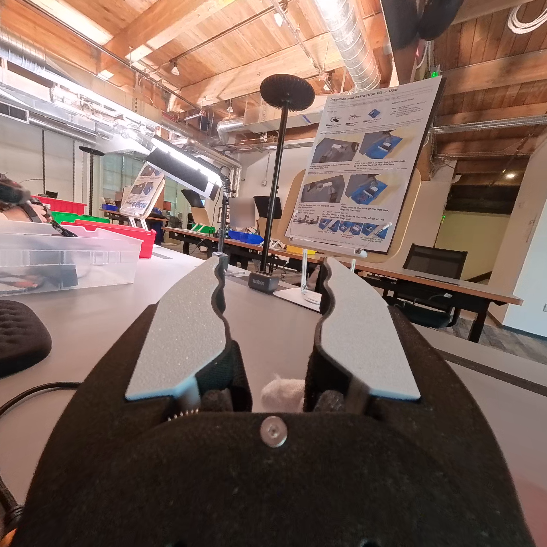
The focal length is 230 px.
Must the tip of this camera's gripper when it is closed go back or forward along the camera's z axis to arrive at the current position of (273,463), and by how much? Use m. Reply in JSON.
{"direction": "back", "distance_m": 0.100}

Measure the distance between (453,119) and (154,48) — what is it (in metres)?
4.928

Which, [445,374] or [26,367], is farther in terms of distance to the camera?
[26,367]

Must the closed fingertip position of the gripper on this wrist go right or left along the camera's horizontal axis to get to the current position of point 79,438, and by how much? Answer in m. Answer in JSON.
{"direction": "left", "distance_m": 0.043}

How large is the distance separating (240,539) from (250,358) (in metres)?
0.287

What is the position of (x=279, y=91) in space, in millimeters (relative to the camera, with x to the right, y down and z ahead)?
(44, -1298, 1632)

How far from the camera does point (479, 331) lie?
5.235 ft

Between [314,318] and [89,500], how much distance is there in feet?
1.626

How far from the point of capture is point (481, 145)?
4701 millimetres

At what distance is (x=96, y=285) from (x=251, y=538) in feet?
1.863

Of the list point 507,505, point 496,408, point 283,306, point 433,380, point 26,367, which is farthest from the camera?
point 283,306

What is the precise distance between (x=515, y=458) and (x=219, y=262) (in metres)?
0.335

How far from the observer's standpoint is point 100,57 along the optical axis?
150.80 inches

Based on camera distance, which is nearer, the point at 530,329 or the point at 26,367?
the point at 26,367

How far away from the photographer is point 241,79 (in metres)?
3.707

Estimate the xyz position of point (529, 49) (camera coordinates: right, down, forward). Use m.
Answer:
(3.014, -2.639, 2.703)

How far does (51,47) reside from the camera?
136.86 inches

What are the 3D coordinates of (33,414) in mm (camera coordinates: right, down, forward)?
(-191, 112, 183)

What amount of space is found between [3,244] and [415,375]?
1.727ft

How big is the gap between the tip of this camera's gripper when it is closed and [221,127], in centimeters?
523.9

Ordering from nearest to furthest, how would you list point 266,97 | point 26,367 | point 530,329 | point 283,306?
point 26,367 < point 283,306 < point 266,97 < point 530,329

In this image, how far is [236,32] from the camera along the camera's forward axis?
3107mm

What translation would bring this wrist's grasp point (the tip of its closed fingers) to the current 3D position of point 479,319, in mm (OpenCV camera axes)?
(1425, 329, 1444)

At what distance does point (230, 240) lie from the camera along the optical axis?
8.218ft

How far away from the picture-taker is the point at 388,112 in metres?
0.576

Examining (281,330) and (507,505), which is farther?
(281,330)

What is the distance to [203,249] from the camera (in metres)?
4.676
